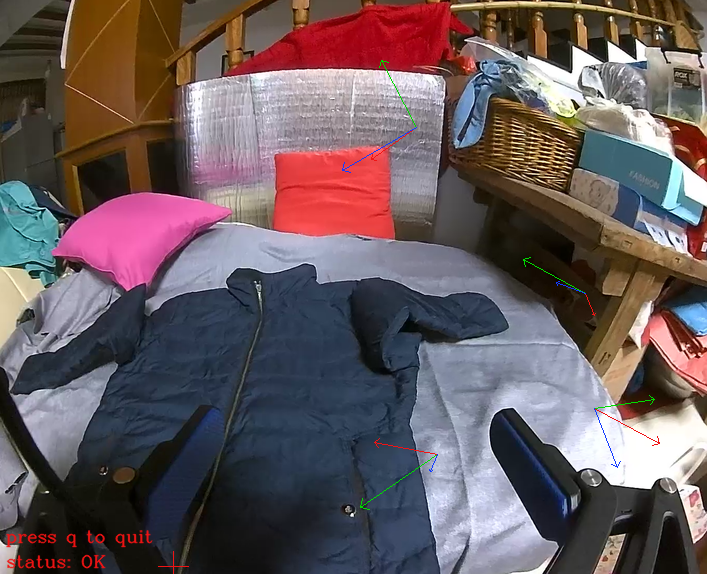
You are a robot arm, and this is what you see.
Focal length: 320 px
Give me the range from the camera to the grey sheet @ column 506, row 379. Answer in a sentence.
The camera's distance to the grey sheet @ column 506, row 379 comes out to 438 mm.
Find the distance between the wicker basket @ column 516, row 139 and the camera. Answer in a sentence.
From the viewpoint of this photo, the wicker basket @ column 516, row 139 is 690 mm away.
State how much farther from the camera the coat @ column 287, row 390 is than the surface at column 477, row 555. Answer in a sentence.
The coat @ column 287, row 390 is farther from the camera than the surface at column 477, row 555 by 173 mm.
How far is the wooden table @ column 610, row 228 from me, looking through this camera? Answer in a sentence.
The wooden table @ column 610, row 228 has a depth from the camera of 409 mm.
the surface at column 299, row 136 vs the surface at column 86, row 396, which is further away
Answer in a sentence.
When the surface at column 299, row 136 and the surface at column 86, row 396 are compared by camera distance, the farther is the surface at column 299, row 136.
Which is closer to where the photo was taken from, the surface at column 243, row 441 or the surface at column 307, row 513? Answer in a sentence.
Looking at the surface at column 243, row 441 and the surface at column 307, row 513, what sits nearer the lens is the surface at column 307, row 513.
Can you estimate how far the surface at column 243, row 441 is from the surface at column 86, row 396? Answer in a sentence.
The vector from the surface at column 86, row 396 to the surface at column 243, row 441 has a length of 317 mm.
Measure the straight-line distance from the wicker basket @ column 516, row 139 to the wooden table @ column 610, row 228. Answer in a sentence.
From the wicker basket @ column 516, row 139 to the wooden table @ column 610, row 228 it is 397 mm.
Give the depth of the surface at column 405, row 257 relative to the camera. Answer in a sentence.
The surface at column 405, row 257 appears at a camera distance of 849 mm.
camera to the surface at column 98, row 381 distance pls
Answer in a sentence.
The surface at column 98, row 381 lies at roughly 402 mm from the camera.
